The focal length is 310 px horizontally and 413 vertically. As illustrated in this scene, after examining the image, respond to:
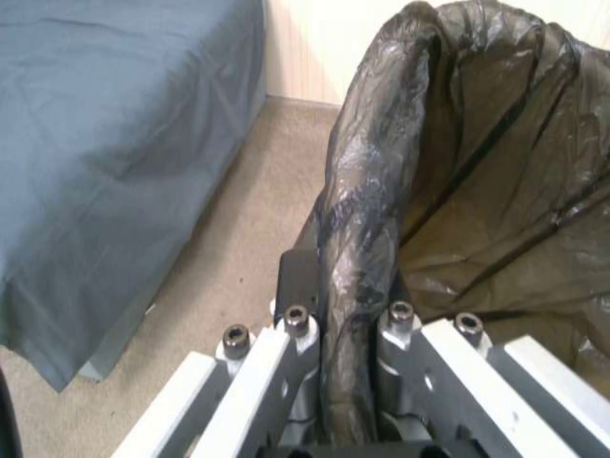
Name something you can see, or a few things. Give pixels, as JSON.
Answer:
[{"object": "trash bin", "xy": [483, 158]}]

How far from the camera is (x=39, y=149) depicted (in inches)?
14.28

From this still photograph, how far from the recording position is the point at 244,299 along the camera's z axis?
0.61 m

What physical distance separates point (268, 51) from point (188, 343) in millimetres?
671

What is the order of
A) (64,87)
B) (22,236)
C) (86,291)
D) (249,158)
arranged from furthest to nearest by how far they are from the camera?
(249,158)
(64,87)
(86,291)
(22,236)

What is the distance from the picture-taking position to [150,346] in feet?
1.85

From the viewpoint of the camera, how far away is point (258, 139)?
2.928 feet

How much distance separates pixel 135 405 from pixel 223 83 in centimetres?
46.5

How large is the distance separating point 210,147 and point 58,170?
27.1 cm

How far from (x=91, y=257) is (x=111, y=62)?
0.840 feet

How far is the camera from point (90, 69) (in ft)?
1.57

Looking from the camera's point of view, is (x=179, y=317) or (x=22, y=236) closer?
(x=22, y=236)

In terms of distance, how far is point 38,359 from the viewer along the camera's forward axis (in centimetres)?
35.9

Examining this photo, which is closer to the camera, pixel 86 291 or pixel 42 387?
pixel 86 291

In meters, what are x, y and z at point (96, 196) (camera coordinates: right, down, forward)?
(-0.254, -0.035, 0.379)

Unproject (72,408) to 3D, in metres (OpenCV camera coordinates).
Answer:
(-0.374, 0.209, 0.500)

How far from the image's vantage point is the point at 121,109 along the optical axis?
0.43 meters

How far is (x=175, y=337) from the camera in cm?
57.1
